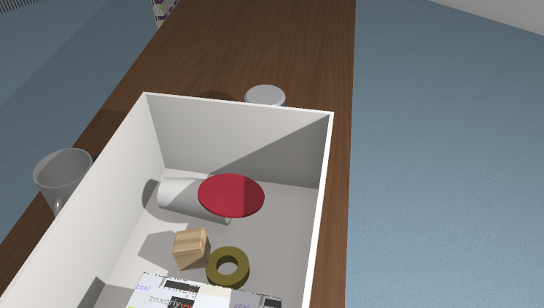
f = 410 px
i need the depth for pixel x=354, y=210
I'd say 1476 mm.
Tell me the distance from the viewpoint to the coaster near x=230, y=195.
The coaster near x=230, y=195 sits about 606 mm away.
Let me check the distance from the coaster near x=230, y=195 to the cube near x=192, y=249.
approx 94 mm
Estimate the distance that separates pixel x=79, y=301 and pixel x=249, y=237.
approx 253 mm
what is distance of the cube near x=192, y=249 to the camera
565 mm.
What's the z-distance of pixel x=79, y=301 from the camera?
Its depth is about 532 mm.
